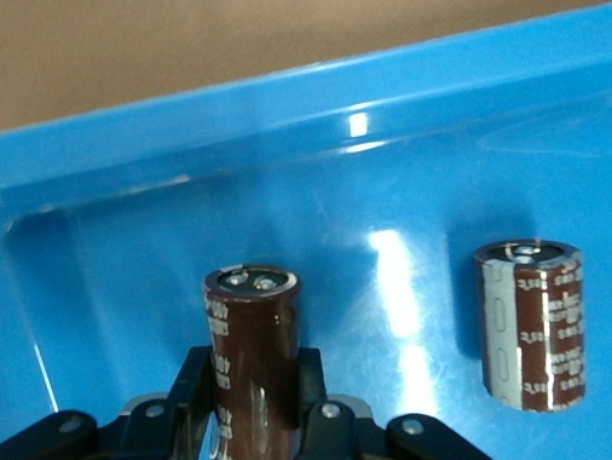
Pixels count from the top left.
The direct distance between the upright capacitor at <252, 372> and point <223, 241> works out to 4.5 centimeters.
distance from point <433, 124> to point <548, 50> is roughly 3.8 centimeters
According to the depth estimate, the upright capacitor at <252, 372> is 13.1 centimeters from the camera.
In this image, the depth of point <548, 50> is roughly 12.0 centimeters.
